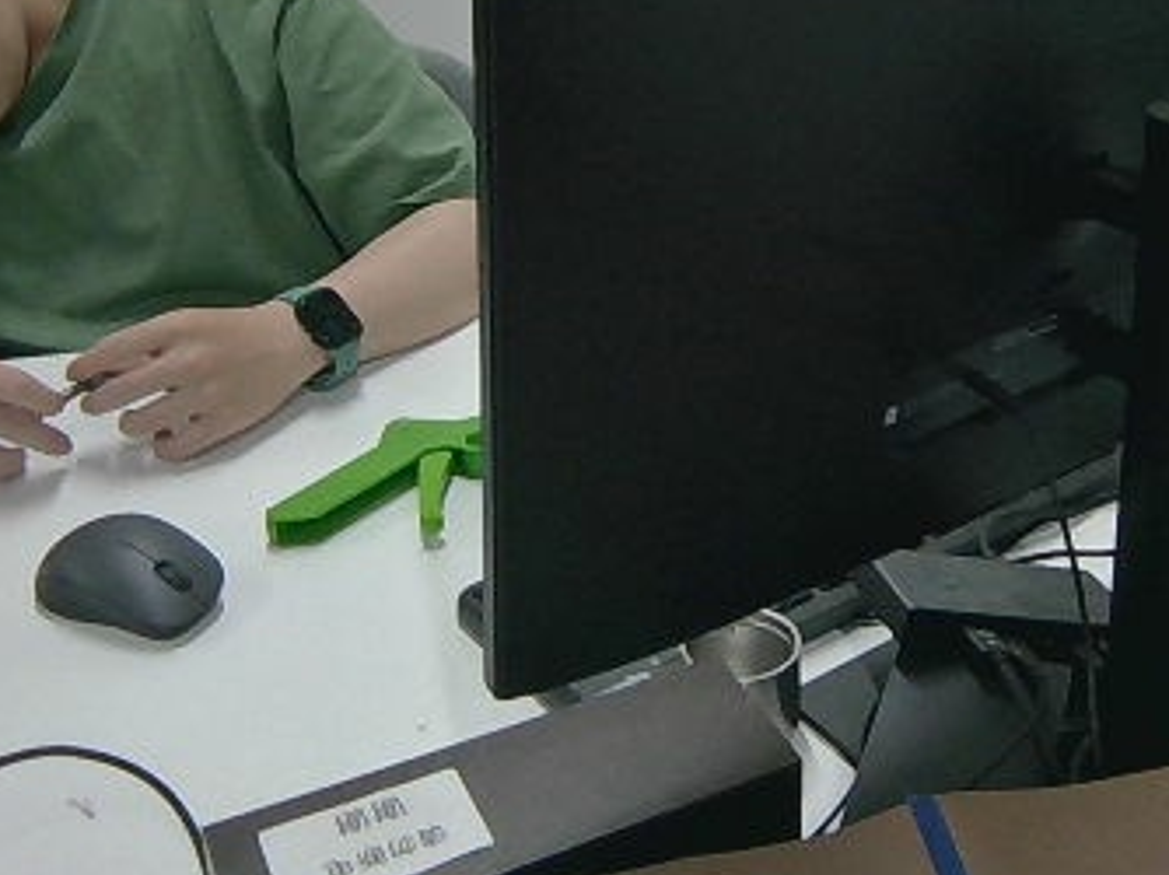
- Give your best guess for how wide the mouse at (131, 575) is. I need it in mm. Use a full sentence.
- The span of the mouse at (131, 575) from edge to edge is 63 mm.
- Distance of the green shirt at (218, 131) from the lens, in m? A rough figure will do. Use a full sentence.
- Along the camera's viewing axis, the green shirt at (218, 131) is 1.23 m out.
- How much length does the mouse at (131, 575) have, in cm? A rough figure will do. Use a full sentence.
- The longest measurement of the mouse at (131, 575) is around 10 cm.
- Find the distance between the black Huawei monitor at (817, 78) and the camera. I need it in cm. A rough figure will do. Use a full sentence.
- From where the picture was taken, the black Huawei monitor at (817, 78) is about 57 cm away.
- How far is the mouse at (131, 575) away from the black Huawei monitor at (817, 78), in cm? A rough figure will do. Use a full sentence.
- The direct distance between the mouse at (131, 575) and the black Huawei monitor at (817, 78) works out to 51 cm.
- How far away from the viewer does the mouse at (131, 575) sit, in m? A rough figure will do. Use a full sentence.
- Relative to the camera, the mouse at (131, 575) sits at a depth of 0.85 m.
